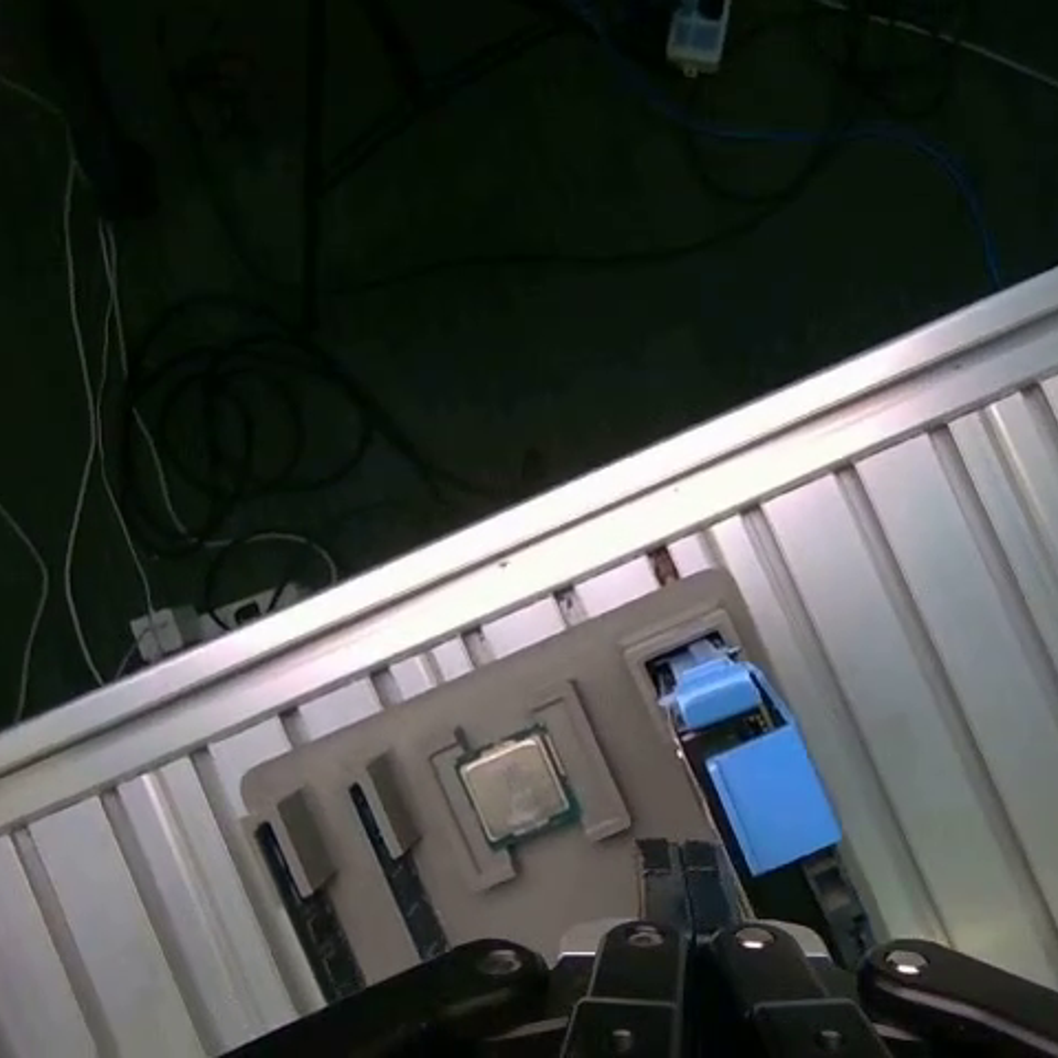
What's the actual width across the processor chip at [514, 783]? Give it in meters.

0.034 m

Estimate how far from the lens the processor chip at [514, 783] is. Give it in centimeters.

32.2 cm

